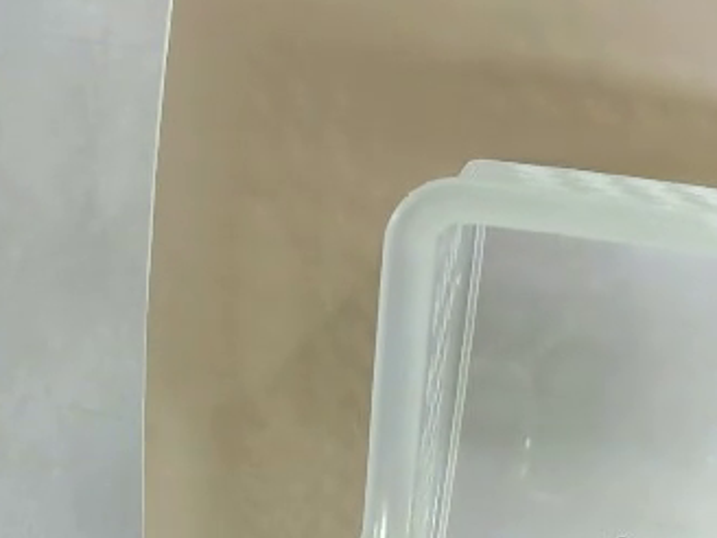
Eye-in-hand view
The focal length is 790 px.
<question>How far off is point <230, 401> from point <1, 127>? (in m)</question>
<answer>1.067 metres</answer>
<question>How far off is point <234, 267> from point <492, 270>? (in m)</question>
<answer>0.060 metres</answer>
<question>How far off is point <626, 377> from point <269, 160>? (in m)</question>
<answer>0.099 metres</answer>
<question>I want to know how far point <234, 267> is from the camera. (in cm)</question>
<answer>18.7 centimetres</answer>
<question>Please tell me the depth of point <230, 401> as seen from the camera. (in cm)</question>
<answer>19.8 centimetres</answer>
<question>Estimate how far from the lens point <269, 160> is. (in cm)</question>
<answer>17.8 centimetres</answer>
